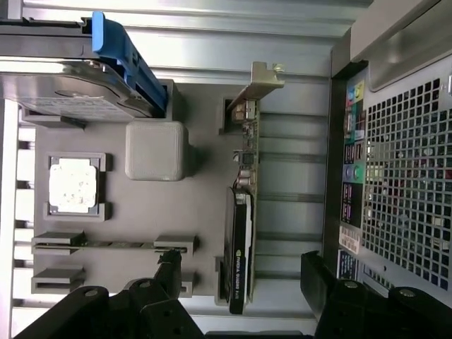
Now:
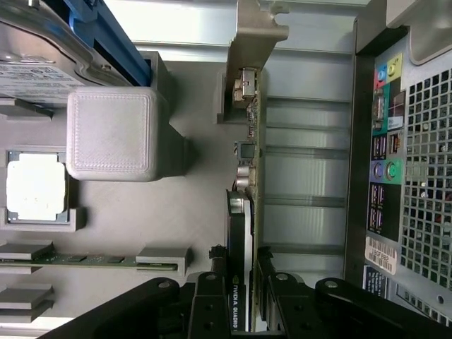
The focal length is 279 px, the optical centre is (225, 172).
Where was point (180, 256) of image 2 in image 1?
[189, 241]
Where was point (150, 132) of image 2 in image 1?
[179, 150]
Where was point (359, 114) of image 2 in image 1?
[334, 127]
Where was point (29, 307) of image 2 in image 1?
[68, 282]
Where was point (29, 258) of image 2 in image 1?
[68, 242]
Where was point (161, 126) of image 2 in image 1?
[184, 145]
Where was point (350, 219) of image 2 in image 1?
[327, 212]
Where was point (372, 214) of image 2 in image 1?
[344, 207]
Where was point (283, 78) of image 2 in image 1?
[273, 96]
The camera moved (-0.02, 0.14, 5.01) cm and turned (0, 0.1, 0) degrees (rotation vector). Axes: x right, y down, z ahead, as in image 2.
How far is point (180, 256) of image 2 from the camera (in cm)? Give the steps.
Match in image 1: (189, 241)
Lens distortion: small
Corrected for the turn = (189, 241) rotated by (0, -0.1, 0) degrees = (189, 241)
Disparity in y = 241 - 256 = -15 px
Pixels from centre = 241 - 172 = 69 px
Depth = (focal length * move down - pixels from centre * move ahead) / disparity = (279 * 0.14 - 69 * 5.01) / (-15) = (39.06 - 345.69) / (-15) = -306.63 / (-15) = 20.4 cm
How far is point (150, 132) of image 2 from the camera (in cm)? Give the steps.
Match in image 1: (179, 150)
Lens distortion: small
Corrected for the turn = (179, 150) rotated by (0, -0.1, 0) degrees = (178, 150)
Disparity in x = 178 - 150 = 28 px
Pixels from centre = 178 - 225 = -47 px
Depth = (focal length * move right - pixels from centre * move ahead) / disparity = (279 * (-0.02) - (-47) * 5.01) / 28 = (-5.58 - (-235.47)) / 28 = 229.89 / 28 = 8.2 cm
